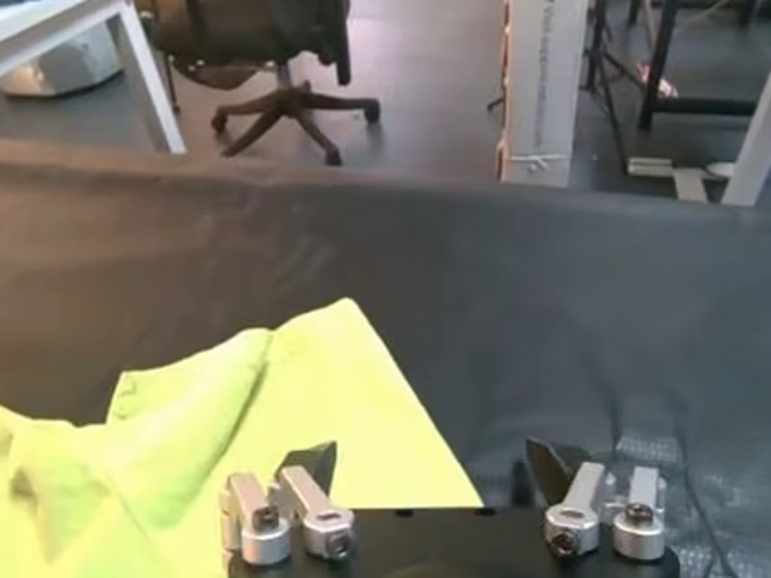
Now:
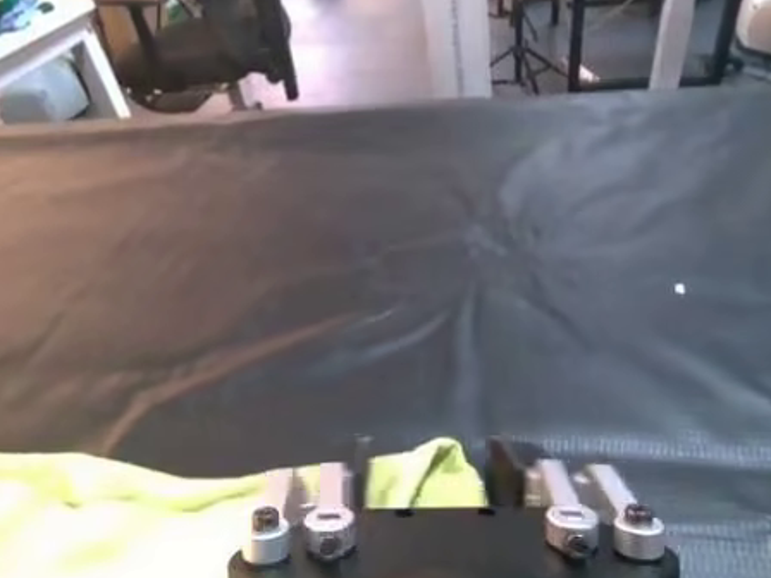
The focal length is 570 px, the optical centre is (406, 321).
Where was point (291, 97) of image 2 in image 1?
[342, 81]
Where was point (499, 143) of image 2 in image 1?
[654, 282]
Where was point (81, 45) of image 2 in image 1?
[117, 19]
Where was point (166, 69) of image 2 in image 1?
[212, 42]
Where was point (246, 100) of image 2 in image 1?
[294, 80]
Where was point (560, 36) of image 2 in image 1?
[636, 37]
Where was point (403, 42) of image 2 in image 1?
[466, 27]
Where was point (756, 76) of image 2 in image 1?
out of view
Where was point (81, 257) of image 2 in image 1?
[48, 395]
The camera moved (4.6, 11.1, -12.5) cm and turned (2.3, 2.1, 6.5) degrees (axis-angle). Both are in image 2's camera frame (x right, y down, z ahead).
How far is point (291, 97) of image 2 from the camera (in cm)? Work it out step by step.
Same point in image 1: (342, 81)
Lens distortion: small
With the camera's turn undone = (342, 81) rotated by (-2.3, -2.1, -6.5) degrees = (297, 116)
Parallax in y = 116 - 97 = 19 px
Pixels from centre = 116 - 321 = -205 px
Depth = (focal length · move down - pixels from centre · move ahead) / parallax = (570 · 11.1 - (-205) · (-12.5)) / 19 = (6327 - 2562.5) / 19 = 3764.5 / 19 = 198.1 cm
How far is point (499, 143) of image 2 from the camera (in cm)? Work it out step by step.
Same point in image 1: (654, 282)
Lens distortion: small
With the camera's turn undone = (654, 282) rotated by (-2.3, -2.1, -6.5) degrees = (624, 279)
Parallax in y = 279 - 143 = 136 px
Pixels from centre = 279 - 321 = -42 px
Depth = (focal length · move down - pixels from centre · move ahead) / parallax = (570 · 11.1 - (-42) · (-12.5)) / 136 = (6327 - 525) / 136 = 5802 / 136 = 42.7 cm
